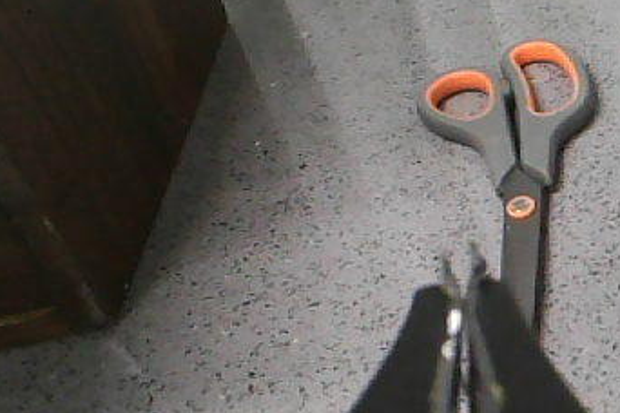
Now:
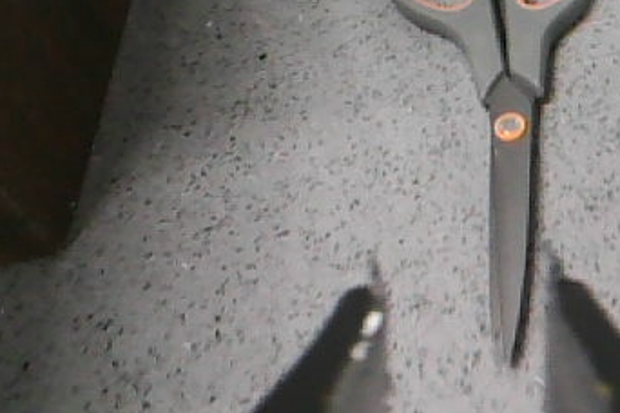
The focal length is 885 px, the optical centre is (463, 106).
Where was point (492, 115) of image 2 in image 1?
[505, 200]
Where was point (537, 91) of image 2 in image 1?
[546, 180]
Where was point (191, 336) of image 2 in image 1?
[226, 389]
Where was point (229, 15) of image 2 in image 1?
[275, 136]
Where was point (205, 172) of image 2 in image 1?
[247, 258]
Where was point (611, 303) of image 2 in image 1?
[612, 348]
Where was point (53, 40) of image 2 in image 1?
[124, 140]
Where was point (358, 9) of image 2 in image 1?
[389, 127]
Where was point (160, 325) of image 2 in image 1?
[198, 382]
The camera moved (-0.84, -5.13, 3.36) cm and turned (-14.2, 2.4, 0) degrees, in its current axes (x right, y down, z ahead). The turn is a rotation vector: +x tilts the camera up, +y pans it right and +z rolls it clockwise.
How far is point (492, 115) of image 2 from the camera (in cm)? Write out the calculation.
In image 1: (505, 200)
Lens distortion: small
Corrected for the turn = (505, 200) rotated by (14.2, -2.4, 0) degrees = (468, -21)
Parallax in y = -21 - 115 = -136 px
Pixels from centre = -21 - 106 = -127 px
Depth = (focal length · move down - pixels from centre · move ahead) / parallax = (885 · (-5.13) - (-127) · 3.36) / (-136) = (-4540.05 - (-426.72)) / (-136) = -4113.33 / (-136) = 30.2 cm
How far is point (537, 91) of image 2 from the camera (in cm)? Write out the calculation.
In image 1: (546, 180)
Lens distortion: small
Corrected for the turn = (546, 180) rotated by (14.2, -2.4, 0) degrees = (509, -41)
Parallax in y = -41 - 91 = -132 px
Pixels from centre = -41 - 106 = -147 px
Depth = (focal length · move down - pixels from centre · move ahead) / parallax = (885 · (-5.13) - (-147) · 3.36) / (-132) = (-4540.05 - (-493.92)) / (-132) = -4046.13 / (-132) = 30.7 cm
